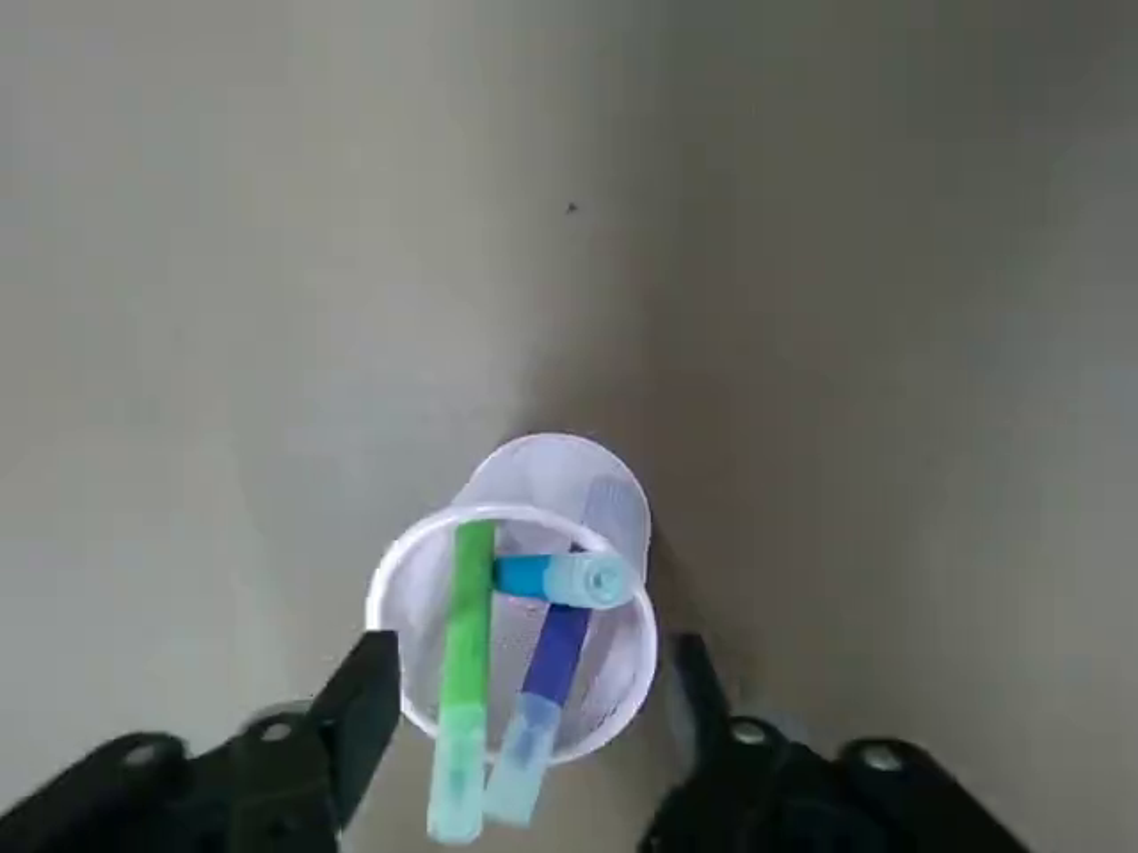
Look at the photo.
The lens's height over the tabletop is 10.9 inches.
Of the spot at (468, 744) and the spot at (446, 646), the spot at (468, 744) is higher.
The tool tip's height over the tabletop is 5.5 inches.
